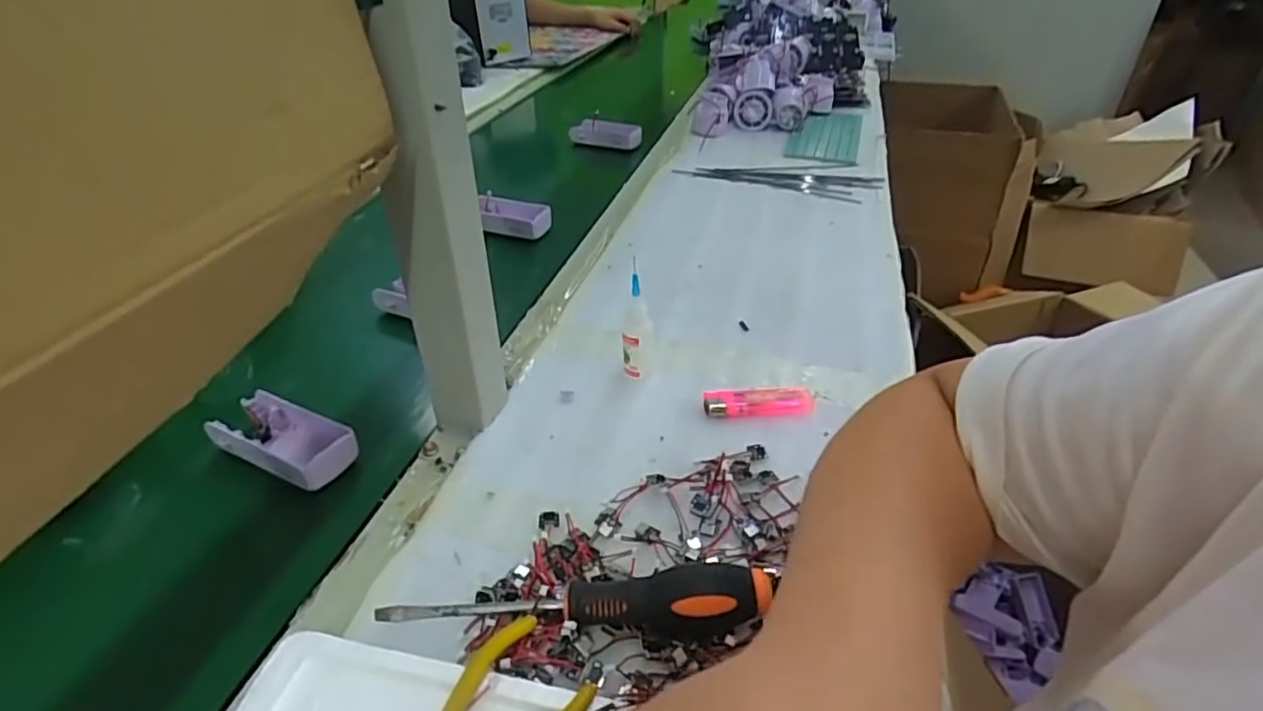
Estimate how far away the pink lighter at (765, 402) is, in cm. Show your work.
Edges: (703, 404), (814, 400)
Physical size across the line of sight ≈ 8.3 cm
Size in the image = √((814 − 703)² + (404 − 400)²) = 111 px
Focal length ≈ 650 px
Depth = focal length × physical size ÷ size in the image = 650 × 8.3 ÷ 111 = 48.6 cm
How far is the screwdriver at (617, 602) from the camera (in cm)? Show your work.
Edges: (381, 607), (769, 605)
Physical size across the line of sight ≈ 20.1 cm
Size in the image = √((769 − 381)² + (607 − 605)²) = 388 px
Depth = focal length × physical size ÷ size in the image = 650 × 20.1 ÷ 388 = 33.7 cm
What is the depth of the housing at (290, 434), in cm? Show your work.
Edges: (209, 420), (335, 479)
Physical size across the line of sight ≈ 9.9 cm
Size in the image = √((335 − 209)² + (479 − 420)²) = 139 px
Depth = focal length × physical size ÷ size in the image = 650 × 9.9 ÷ 139 = 46.3 cm
